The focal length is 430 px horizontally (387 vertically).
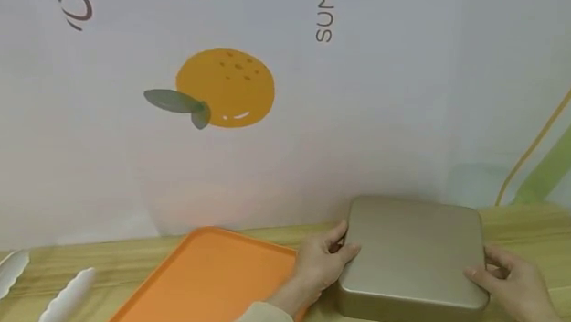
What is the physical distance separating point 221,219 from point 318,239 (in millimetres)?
183

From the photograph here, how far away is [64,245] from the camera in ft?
2.147

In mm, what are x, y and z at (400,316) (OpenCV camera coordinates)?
(144, 217, 508)

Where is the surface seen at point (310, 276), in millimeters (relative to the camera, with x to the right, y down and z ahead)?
(26, 137, 447)

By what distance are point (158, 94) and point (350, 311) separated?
1.152 ft

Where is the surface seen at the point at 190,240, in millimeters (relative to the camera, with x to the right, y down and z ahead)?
(-137, 130, 636)

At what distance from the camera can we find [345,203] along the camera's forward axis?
24.33 inches

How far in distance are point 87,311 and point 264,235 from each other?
24.7 cm

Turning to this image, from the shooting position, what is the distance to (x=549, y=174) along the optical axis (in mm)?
626

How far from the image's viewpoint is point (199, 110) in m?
0.475

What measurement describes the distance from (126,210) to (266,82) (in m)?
0.296

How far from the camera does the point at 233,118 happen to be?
0.490m

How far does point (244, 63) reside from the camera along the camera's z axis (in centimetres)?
44.6

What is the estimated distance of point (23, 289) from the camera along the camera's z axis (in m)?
0.591

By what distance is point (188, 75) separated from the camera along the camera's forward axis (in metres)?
0.449

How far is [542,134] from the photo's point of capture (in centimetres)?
55.3
